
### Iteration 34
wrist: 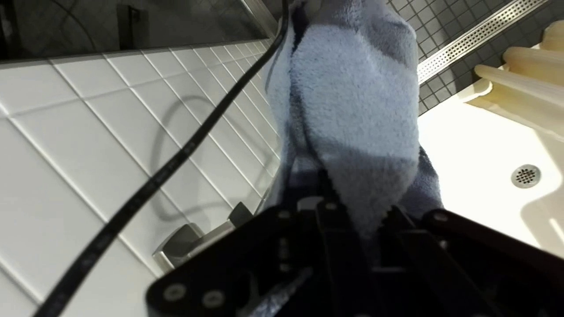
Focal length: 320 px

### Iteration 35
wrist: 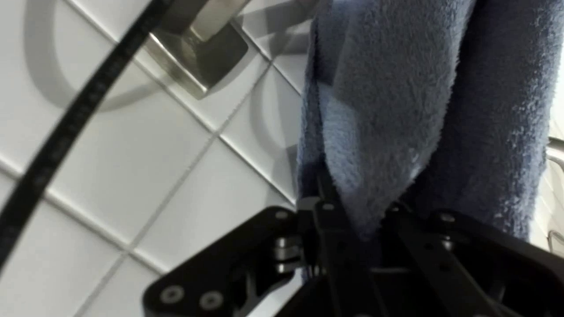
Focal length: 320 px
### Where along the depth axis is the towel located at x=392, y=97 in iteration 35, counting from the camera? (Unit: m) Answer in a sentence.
The towel located at x=392, y=97 in iteration 35 lies at roughly 0.12 m from the camera.

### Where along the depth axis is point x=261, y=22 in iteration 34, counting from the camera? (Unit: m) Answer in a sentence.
Point x=261, y=22 in iteration 34 is at a depth of 1.10 m.

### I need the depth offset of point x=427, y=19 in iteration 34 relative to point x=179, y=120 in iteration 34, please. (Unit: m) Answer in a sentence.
Seen from the camera, point x=427, y=19 in iteration 34 lies further off than point x=179, y=120 in iteration 34 by about 0.81 m.

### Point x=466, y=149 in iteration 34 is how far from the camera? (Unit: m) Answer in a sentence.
In camera coordinates, point x=466, y=149 in iteration 34 has a depth of 1.39 m.

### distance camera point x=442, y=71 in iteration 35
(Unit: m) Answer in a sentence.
Point x=442, y=71 in iteration 35 sits 0.12 m from the camera.

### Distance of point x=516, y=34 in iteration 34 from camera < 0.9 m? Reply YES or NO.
NO

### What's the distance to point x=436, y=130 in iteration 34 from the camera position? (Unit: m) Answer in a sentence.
In camera coordinates, point x=436, y=130 in iteration 34 has a depth of 1.38 m.

